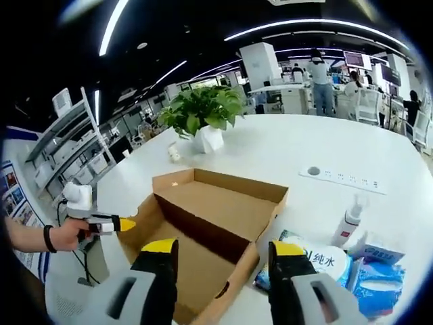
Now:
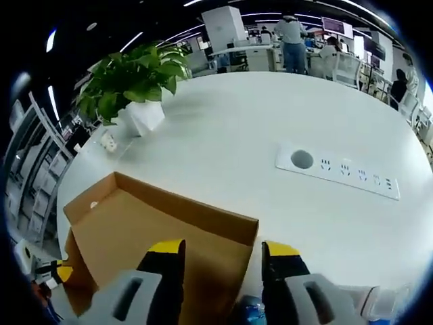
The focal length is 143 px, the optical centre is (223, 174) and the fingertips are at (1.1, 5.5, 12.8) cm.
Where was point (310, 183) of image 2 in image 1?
[318, 183]
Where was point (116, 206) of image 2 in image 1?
[193, 189]
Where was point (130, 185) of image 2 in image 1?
[206, 177]
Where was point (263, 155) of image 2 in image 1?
[291, 168]
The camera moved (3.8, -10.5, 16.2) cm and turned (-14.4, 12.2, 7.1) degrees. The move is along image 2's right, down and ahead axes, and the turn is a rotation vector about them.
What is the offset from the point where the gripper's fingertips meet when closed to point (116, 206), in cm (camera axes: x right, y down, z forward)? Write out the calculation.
In image 1: (193, 189)
Lens distortion: too large to triangulate
Estimated depth: about 21.3 cm
Right of the camera: about -20.3 cm
Down from the camera: about 6.0 cm
Offset = (right, down, depth) - fingertips = (-20.3, 6.0, 21.3) - (1.1, 5.5, 12.8) = (-21.4, 0.5, 8.5) cm
Is that point where the fingertips would close? no
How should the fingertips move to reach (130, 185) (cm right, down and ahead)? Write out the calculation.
In image 1: (206, 177)
Lens distortion: too large to triangulate
Estimated depth: about 22.2 cm
Right of the camera: about -16.9 cm
Down from the camera: about 2.0 cm
Offset = (right, down, depth) - fingertips = (-16.9, 2.0, 22.2) - (1.1, 5.5, 12.8) = (-18.0, -3.5, 9.4) cm
Is that point where the fingertips would close? no
